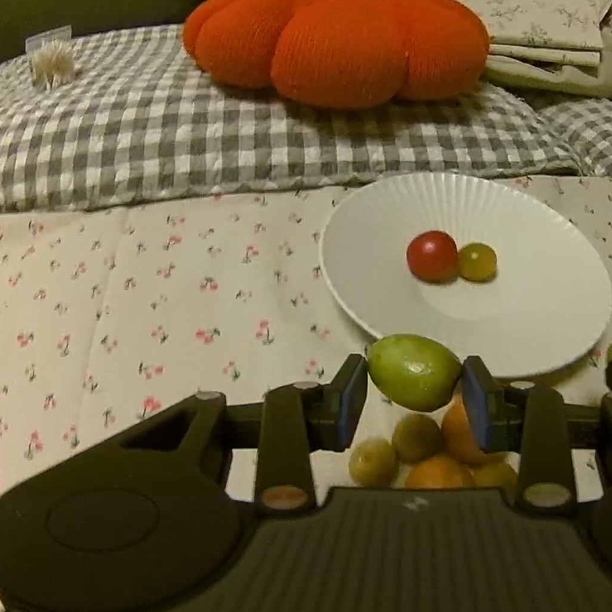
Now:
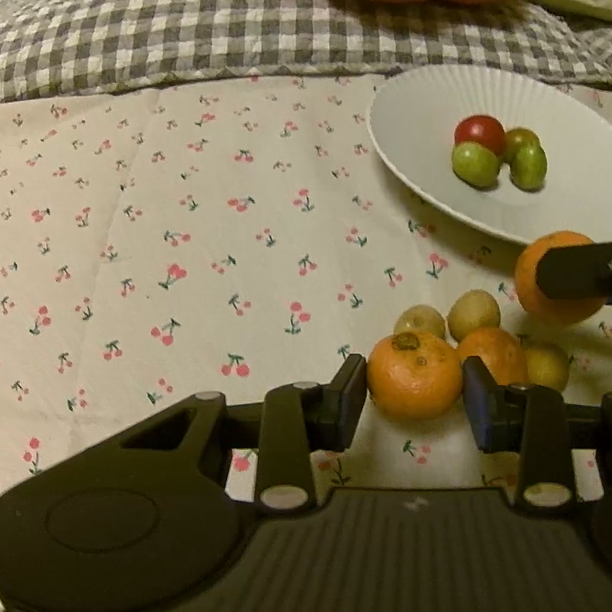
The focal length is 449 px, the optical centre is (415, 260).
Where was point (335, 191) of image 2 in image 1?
[294, 320]
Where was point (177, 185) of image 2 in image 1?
[148, 315]
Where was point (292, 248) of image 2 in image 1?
[255, 381]
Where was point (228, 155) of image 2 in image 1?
[194, 283]
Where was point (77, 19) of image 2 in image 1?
[47, 132]
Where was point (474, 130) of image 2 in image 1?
[426, 247]
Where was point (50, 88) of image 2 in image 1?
[27, 203]
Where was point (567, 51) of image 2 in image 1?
[526, 138]
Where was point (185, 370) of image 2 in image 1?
hidden
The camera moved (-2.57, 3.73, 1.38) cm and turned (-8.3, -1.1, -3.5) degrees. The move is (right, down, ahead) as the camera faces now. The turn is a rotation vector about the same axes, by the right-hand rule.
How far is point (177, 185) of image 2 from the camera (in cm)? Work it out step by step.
Match in image 1: (148, 315)
Lens distortion: too large to triangulate
Depth ≈ 26.6 cm
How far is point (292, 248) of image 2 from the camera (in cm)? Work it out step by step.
Match in image 1: (255, 381)
Lens distortion: too large to triangulate
Depth ≈ 25.0 cm
